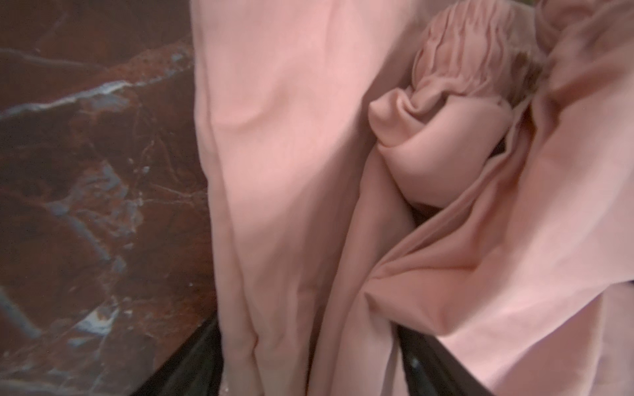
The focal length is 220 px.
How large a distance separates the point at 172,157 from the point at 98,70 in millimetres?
37

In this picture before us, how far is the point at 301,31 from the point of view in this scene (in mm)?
72

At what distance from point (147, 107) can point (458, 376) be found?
0.132 m

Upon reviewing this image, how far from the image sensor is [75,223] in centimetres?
8.0

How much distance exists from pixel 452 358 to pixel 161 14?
0.496ft

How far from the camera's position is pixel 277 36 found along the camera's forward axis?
0.072 m

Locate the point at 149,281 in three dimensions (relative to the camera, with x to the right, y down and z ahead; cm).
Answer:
(-6.7, 3.1, 8.8)

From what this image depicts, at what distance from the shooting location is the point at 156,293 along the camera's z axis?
0.293 feet

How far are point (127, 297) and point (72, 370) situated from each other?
0.029 meters

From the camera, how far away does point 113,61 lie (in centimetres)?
8.2

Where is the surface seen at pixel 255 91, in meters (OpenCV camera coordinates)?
(-0.021, -0.034, 0.077)

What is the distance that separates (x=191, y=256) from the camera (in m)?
0.093

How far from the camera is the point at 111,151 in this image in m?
0.083

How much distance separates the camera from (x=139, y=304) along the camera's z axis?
8.8 cm

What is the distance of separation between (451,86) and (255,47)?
0.069 metres

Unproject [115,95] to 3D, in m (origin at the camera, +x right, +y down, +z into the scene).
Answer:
(-0.075, -0.036, 0.082)

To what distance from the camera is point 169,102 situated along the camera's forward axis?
0.087 m
